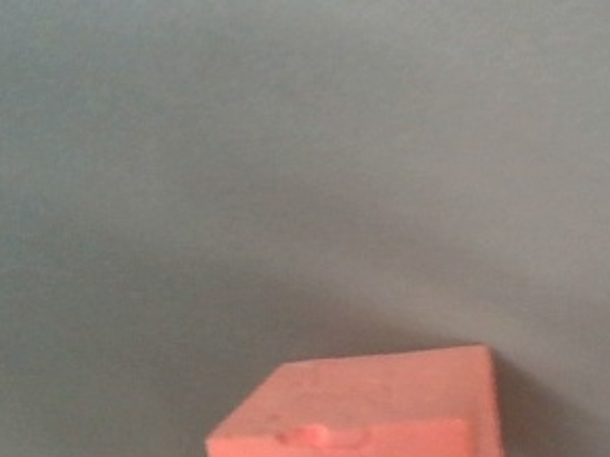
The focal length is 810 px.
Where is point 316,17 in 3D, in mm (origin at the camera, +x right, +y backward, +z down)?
(4, -225, -56)

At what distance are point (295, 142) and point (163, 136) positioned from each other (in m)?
0.039

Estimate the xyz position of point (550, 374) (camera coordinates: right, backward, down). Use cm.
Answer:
(6.9, -21.9, 4.1)

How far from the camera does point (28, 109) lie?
10.08 inches

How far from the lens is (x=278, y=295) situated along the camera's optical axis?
0.241 metres

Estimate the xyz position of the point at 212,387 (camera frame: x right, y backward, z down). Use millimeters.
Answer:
(-28, -252, 48)

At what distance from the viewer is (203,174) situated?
0.242 meters

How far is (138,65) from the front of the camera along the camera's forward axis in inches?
9.58

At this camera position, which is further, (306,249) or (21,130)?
(21,130)

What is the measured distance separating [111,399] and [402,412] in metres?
0.112

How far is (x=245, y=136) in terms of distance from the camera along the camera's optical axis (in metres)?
0.237

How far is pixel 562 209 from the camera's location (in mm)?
212

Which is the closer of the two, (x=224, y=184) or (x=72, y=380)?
(x=224, y=184)

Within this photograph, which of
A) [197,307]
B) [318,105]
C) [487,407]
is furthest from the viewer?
[197,307]

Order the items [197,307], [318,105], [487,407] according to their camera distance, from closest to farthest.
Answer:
1. [487,407]
2. [318,105]
3. [197,307]

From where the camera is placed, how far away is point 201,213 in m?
0.244

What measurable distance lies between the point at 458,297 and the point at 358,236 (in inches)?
1.30

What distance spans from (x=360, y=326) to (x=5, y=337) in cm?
11.4

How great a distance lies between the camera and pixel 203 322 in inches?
9.81

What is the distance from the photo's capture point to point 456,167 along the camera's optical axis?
0.219 metres

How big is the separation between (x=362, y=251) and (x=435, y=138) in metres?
0.038

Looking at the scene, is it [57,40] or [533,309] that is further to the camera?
[57,40]

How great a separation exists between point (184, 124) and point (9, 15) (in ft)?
0.195
